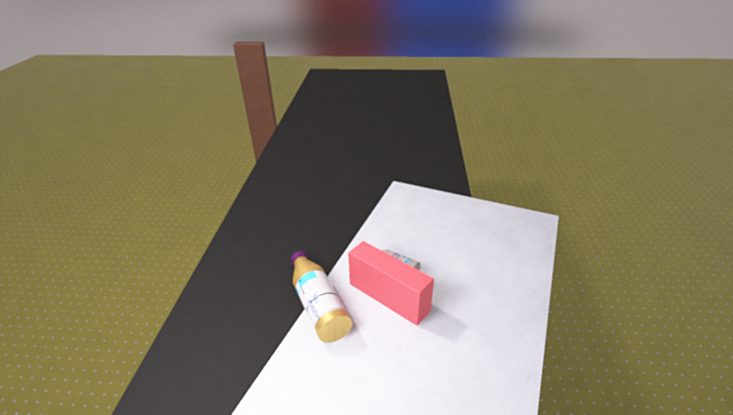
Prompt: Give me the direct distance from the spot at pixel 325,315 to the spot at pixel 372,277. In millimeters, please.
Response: 109

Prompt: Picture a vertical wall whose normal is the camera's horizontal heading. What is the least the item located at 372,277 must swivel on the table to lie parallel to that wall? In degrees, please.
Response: 40

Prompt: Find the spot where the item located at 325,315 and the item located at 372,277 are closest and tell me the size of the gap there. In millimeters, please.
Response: 40

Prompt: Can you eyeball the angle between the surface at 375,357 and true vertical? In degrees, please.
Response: 90

